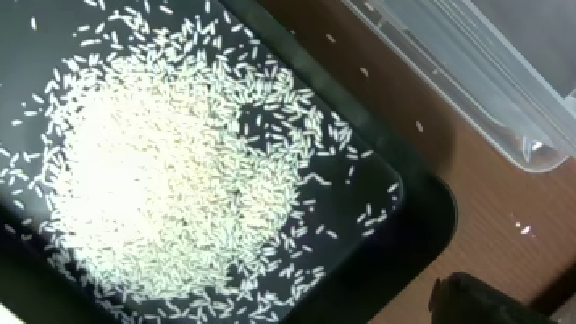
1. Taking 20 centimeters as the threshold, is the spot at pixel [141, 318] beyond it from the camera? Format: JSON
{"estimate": true}
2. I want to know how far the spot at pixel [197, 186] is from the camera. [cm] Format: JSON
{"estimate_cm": 27.8}
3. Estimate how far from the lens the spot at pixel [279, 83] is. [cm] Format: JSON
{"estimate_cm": 27.1}
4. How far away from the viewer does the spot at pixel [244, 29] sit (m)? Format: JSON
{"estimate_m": 0.261}
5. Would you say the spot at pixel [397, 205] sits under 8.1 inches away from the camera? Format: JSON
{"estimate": false}
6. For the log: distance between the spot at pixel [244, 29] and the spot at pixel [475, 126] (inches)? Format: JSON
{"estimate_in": 5.3}
